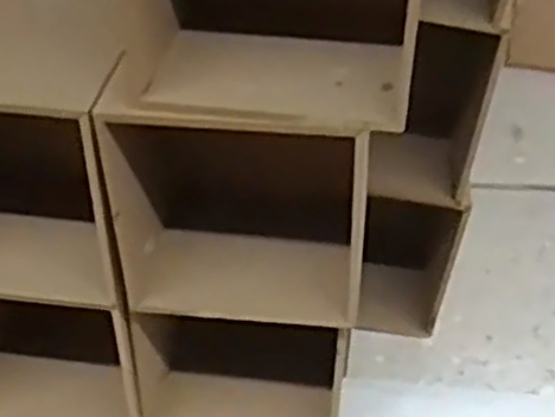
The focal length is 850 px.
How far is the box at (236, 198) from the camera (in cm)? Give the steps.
Edges: (107, 196), (367, 196)
Real size ≈ 12.3 cm
Apparent size = 367 - 107 = 260 px
Distance = focal length * real size / apparent size = 850 * 12.3 / 260 = 40.2 cm
